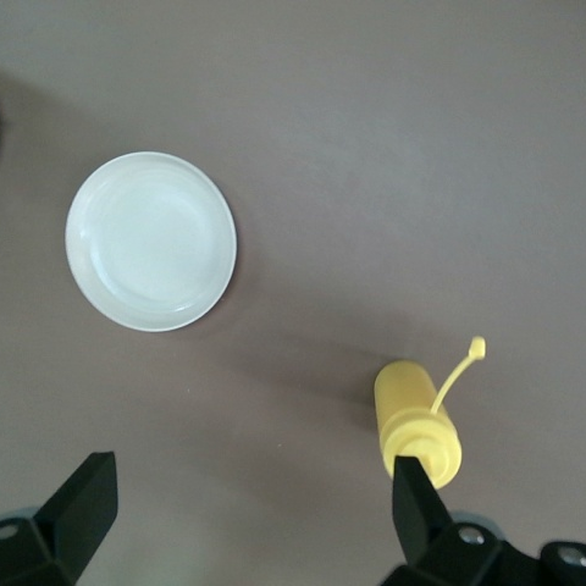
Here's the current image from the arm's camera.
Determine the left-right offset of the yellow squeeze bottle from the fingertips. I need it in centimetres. right 11.1 cm
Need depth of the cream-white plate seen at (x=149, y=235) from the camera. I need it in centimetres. approximately 54.1 cm
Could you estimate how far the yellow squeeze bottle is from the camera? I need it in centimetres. approximately 37.7 cm
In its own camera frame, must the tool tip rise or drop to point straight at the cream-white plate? up
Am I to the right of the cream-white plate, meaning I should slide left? yes
